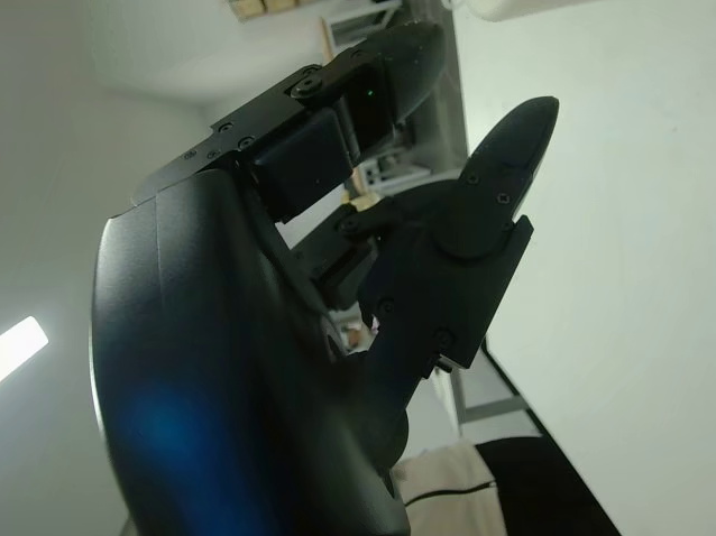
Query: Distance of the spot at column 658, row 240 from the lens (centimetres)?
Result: 28.0 centimeters
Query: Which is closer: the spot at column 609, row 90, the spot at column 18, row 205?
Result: the spot at column 609, row 90
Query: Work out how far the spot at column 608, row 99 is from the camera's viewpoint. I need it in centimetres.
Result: 28.6 centimeters
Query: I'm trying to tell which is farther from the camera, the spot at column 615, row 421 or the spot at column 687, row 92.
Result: the spot at column 615, row 421
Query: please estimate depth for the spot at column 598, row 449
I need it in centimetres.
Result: 44.7 centimeters
